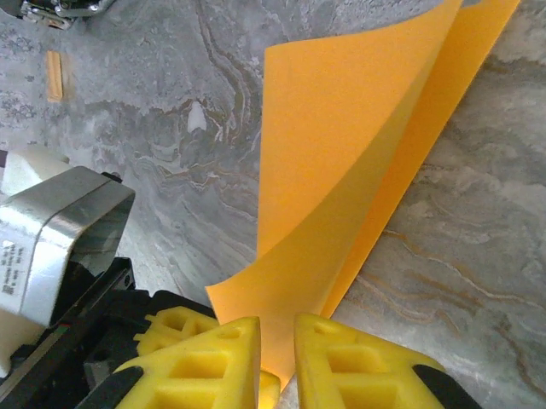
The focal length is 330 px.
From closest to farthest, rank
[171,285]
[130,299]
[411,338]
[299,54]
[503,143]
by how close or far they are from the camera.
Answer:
[503,143]
[411,338]
[299,54]
[130,299]
[171,285]

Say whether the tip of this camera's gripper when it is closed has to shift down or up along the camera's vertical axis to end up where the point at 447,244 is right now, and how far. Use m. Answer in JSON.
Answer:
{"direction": "up", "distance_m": 0.024}

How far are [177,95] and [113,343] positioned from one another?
14.7cm

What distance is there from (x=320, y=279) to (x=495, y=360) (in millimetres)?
59

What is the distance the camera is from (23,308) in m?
0.101

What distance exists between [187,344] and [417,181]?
79mm

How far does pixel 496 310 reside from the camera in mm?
88

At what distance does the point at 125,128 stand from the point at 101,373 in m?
0.212

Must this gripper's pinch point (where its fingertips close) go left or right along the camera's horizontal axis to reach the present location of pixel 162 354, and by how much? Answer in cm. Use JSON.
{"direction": "left", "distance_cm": 2.4}

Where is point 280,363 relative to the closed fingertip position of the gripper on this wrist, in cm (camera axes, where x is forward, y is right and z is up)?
(4.0, 0.1, -2.8)

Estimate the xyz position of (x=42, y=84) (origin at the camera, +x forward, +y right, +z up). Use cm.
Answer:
(57.4, -40.4, 20.9)

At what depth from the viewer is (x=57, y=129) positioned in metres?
0.492

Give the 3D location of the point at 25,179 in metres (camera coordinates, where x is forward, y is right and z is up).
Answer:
(0.119, -0.090, 0.009)

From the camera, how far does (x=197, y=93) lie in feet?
0.633

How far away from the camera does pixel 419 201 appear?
10.1cm

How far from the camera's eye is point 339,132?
0.394 feet

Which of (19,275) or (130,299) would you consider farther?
(130,299)

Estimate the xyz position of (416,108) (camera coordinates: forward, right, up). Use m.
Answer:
(0.099, 0.043, 0.029)

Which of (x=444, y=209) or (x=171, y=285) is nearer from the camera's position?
(x=444, y=209)

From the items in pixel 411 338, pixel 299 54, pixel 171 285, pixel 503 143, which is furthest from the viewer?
pixel 171 285

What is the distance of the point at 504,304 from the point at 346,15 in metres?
0.104

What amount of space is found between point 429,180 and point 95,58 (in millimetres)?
359

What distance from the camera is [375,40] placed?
10.8 cm

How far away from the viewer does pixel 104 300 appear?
0.492 ft

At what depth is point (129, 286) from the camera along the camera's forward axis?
18.7 centimetres

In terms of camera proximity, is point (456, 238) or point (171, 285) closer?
point (456, 238)

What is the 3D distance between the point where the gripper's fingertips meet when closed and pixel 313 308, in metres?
0.040
